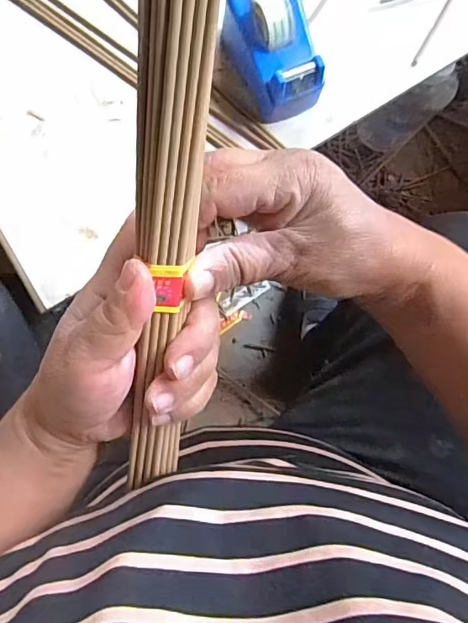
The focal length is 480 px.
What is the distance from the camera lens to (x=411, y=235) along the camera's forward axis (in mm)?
237

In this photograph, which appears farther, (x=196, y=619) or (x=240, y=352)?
(x=240, y=352)

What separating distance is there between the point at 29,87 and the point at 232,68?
0.181 metres

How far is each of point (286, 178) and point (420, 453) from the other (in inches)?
11.38

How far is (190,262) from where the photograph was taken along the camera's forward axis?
20.2 centimetres

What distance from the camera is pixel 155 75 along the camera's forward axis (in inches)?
6.36

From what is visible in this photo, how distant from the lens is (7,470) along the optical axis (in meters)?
0.245

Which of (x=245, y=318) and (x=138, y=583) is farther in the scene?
(x=245, y=318)

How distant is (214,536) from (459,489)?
235 mm

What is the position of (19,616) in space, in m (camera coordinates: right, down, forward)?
(-0.088, 0.123, 0.193)

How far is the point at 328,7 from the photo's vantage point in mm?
431

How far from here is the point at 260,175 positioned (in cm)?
20.5

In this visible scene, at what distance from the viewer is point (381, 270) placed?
22.8cm

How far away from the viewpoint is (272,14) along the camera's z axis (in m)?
0.361

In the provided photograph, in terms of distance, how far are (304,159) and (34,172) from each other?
0.930 feet

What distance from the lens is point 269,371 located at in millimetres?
834

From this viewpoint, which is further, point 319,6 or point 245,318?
point 245,318

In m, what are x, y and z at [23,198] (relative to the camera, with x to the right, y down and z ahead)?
(-0.186, -0.100, 0.395)

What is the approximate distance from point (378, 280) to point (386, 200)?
0.670 metres

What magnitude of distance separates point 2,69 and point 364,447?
45.7 centimetres

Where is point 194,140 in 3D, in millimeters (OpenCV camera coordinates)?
(-16, -64, 175)

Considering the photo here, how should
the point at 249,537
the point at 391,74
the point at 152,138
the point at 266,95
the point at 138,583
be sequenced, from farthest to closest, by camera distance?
the point at 391,74, the point at 266,95, the point at 249,537, the point at 138,583, the point at 152,138

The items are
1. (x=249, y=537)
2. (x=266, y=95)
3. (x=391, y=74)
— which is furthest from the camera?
(x=391, y=74)
